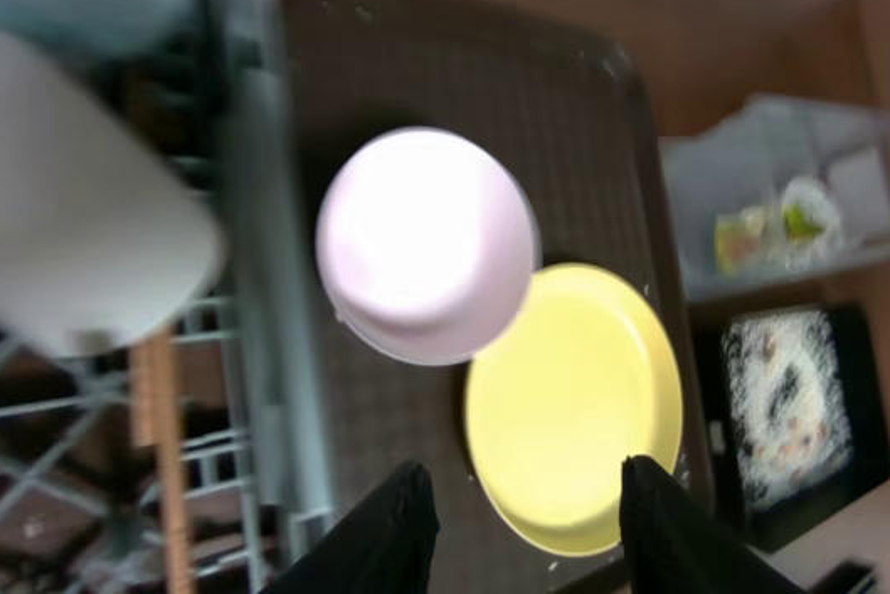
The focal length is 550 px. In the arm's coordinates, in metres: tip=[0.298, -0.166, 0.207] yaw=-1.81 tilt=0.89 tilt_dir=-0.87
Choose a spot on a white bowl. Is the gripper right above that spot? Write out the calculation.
White bowl: pixel (424, 233)
Spot straight below the gripper: (315, 448)
Offset right in the picture ≈ 0.077 m
Offset up in the picture ≈ 0.118 m
Picture right, in the arm's axes = (cos(yaw), sin(yaw)) = (cos(-1.81), sin(-1.81)) = (-0.237, -0.972)
Picture up, in the arm's axes = (-sin(yaw), cos(yaw)) = (0.972, -0.237)
Move = offset right · picture right + offset up · picture up = 0.077 · (-0.237, -0.972) + 0.118 · (0.972, -0.237) = (0.096, -0.103) m
Target = tip + move = (0.298, -0.166) + (0.096, -0.103) = (0.394, -0.269) m
Distance to move = √(0.096² + (-0.103)²) = 0.141 m
Lined up (within 0.02 m)? 0.141 ≥ 0.02, so no
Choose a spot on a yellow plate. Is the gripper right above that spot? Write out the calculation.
Yellow plate: pixel (574, 382)
Spot straight below the gripper: (315, 448)
Offset right in the picture ≈ 0.197 m
Offset up in the picture ≈ 0.035 m
Picture right, in the arm's axes = (cos(yaw), sin(yaw)) = (cos(-1.81), sin(-1.81)) = (-0.237, -0.972)
Picture up, in the arm's axes = (-sin(yaw), cos(yaw)) = (0.972, -0.237)
Move = offset right · picture right + offset up · picture up = 0.197 · (-0.237, -0.972) + 0.035 · (0.972, -0.237) = (-0.013, -0.200) m
Target = tip + move = (0.298, -0.166) + (-0.013, -0.200) = (0.285, -0.366) m
Distance to move = √((-0.013)² + (-0.200)²) = 0.200 m
Lined up (within 0.02 m)? 0.200 ≥ 0.02, so no
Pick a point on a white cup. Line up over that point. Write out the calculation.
White cup: pixel (100, 241)
Spot straight below the gripper: (315, 448)
Offset right in the picture ≈ -0.069 m
Offset up in the picture ≈ 0.064 m
Picture right, in the arm's axes = (cos(yaw), sin(yaw)) = (cos(-1.81), sin(-1.81)) = (-0.237, -0.972)
Picture up, in the arm's axes = (-sin(yaw), cos(yaw)) = (0.972, -0.237)
Move = offset right · picture right + offset up · picture up = -0.069 · (-0.237, -0.972) + 0.064 · (0.972, -0.237) = (0.079, 0.052) m
Target = tip + move = (0.298, -0.166) + (0.079, 0.052) = (0.377, -0.114) m
Distance to move = √(0.079² + 0.052²) = 0.095 m
Already lined up (within 0.02 m)? 0.095 ≥ 0.02, so no
